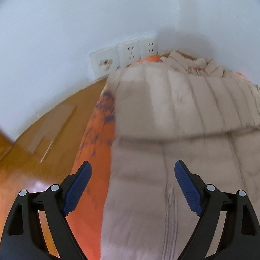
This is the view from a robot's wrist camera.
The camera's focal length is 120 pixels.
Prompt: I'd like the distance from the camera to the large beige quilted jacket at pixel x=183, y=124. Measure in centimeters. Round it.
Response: Approx. 18cm.

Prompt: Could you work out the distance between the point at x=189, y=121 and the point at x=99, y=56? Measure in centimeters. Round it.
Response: Approx. 29cm.

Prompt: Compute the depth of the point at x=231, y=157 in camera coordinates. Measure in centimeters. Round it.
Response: Approx. 14cm.

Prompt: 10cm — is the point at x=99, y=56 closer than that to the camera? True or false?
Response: False.

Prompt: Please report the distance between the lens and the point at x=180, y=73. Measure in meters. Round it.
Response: Approx. 0.26m.

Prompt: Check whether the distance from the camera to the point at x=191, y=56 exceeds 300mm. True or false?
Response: True.

